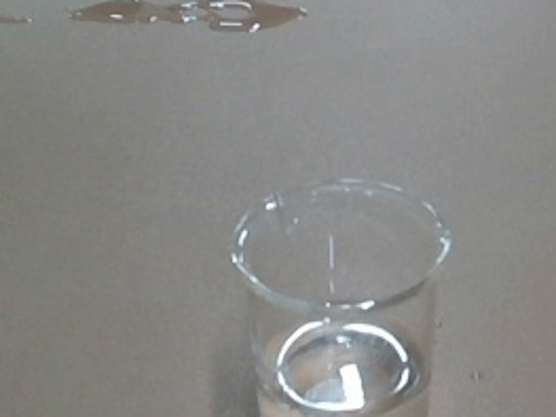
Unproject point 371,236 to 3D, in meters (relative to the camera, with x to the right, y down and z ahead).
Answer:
(0.028, 0.008, 0.245)

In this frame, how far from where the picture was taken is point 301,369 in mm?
199

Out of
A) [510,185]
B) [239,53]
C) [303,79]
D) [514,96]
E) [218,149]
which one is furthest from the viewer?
[239,53]

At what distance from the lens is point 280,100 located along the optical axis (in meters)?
0.378

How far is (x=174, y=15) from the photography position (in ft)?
1.531

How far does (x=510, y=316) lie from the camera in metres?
0.252

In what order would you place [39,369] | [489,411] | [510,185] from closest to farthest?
[489,411], [39,369], [510,185]

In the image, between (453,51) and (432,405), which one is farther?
(453,51)

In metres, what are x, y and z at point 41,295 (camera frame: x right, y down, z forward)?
(-0.073, 0.027, 0.277)

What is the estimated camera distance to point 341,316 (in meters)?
0.197

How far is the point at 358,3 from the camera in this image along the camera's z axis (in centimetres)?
47.4

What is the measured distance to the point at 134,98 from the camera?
386mm

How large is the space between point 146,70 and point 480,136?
6.51 inches

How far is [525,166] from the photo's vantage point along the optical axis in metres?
0.322

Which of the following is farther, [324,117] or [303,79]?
[303,79]

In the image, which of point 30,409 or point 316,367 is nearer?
point 316,367

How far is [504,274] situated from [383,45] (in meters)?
0.191

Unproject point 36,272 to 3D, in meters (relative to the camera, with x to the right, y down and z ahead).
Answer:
(-0.077, 0.021, 0.286)

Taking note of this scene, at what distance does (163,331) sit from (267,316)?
0.065 m

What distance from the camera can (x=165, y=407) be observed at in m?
0.234

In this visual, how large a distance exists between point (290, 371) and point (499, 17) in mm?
315

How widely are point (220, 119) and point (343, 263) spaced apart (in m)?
0.148

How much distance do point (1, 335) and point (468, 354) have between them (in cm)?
14.0
